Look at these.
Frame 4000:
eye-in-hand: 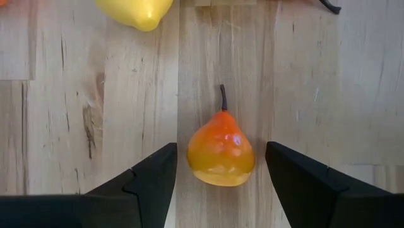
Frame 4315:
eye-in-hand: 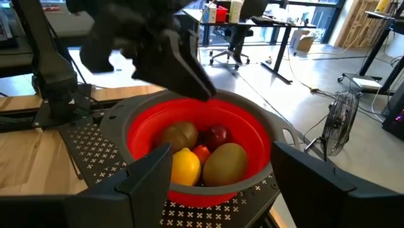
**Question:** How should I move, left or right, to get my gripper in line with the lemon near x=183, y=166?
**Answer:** left

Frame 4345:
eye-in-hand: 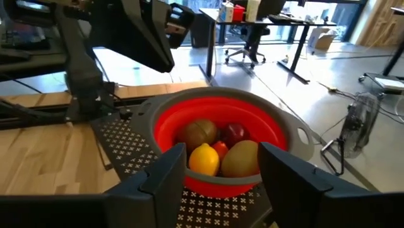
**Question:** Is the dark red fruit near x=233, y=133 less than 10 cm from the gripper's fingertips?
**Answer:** nope

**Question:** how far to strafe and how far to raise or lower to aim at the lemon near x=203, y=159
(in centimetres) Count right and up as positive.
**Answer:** (-1.4, -9.7)

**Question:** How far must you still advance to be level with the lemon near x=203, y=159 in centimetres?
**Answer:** 13.8

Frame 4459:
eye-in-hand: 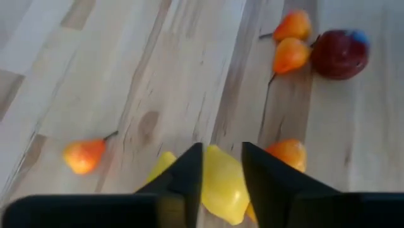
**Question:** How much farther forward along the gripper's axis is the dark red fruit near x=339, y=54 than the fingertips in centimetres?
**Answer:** 9.1

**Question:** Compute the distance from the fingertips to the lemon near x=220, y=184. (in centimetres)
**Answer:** 5.6

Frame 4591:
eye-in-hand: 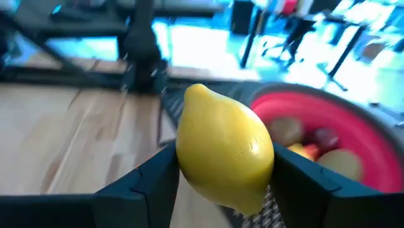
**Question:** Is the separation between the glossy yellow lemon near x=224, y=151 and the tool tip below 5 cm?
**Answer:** yep

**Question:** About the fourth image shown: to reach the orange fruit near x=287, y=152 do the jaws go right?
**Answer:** yep

